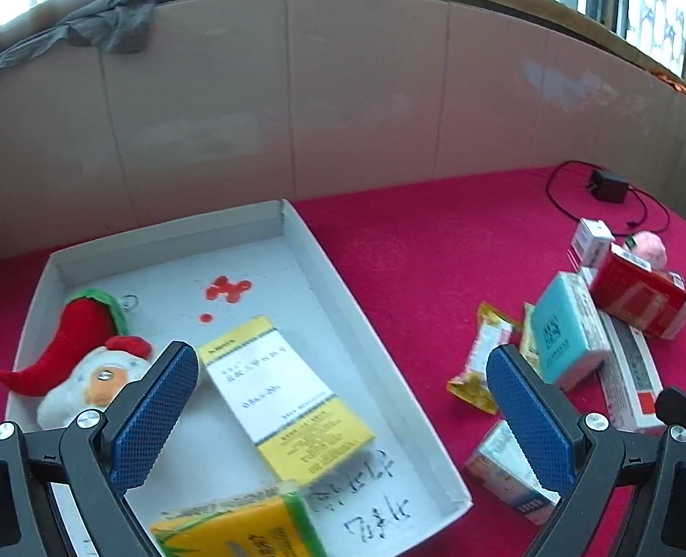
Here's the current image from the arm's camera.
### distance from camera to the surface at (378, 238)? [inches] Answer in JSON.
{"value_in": 14}

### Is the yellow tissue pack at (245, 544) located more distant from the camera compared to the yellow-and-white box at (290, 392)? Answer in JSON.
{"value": false}

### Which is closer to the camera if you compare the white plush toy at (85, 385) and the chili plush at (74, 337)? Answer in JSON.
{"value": "white plush toy"}

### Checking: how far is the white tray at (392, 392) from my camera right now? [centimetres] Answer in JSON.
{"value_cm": 20}

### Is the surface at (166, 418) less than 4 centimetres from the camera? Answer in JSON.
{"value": false}

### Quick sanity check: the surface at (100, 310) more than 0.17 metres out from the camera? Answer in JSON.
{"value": true}

